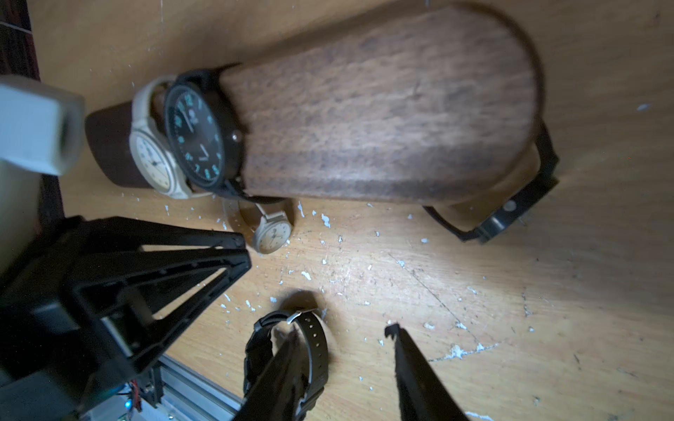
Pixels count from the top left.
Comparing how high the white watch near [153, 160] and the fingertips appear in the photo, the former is higher.
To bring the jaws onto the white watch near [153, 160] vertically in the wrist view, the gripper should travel 56 mm up.
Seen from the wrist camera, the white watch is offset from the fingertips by 95 mm left.
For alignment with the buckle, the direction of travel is left.
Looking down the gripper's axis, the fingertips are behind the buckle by 63 mm.
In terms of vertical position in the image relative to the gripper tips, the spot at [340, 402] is further down.
